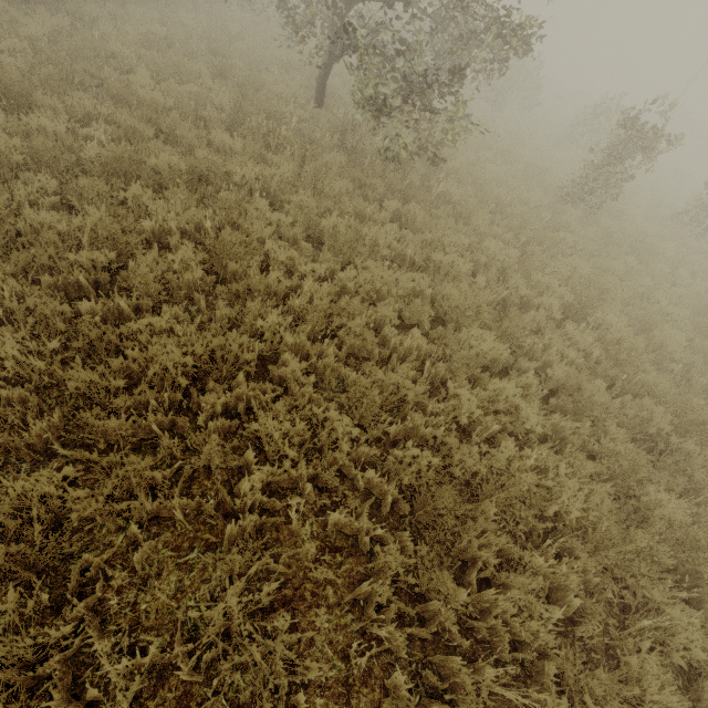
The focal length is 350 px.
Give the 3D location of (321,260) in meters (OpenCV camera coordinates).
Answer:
(-0.50, -1.44, 5.46)

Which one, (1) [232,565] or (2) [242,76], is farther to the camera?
(2) [242,76]

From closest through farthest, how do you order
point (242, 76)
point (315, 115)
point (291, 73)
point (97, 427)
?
point (97, 427) < point (315, 115) < point (242, 76) < point (291, 73)

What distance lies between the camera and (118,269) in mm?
4172

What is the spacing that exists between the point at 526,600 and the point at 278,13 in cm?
2447

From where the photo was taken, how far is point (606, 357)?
6.20 metres

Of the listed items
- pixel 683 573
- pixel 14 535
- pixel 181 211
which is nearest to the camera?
pixel 14 535

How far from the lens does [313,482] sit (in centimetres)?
335

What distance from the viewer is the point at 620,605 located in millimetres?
3506

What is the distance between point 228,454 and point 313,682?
6.02 ft

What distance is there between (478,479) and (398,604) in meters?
1.62

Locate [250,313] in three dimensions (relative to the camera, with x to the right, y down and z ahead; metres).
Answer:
(-1.18, -0.46, 4.05)

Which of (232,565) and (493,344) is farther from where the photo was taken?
(493,344)

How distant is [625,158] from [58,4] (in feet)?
52.2

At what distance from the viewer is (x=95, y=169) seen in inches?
197

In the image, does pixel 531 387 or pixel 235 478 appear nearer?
pixel 235 478

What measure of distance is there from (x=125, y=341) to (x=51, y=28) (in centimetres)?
971

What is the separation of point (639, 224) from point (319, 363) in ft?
42.4

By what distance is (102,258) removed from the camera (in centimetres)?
391

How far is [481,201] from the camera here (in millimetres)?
9227

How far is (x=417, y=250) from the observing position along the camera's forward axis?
644 cm

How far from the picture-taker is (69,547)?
2.44m

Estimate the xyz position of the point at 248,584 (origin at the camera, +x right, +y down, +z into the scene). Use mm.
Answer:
(-819, 1788, 2744)
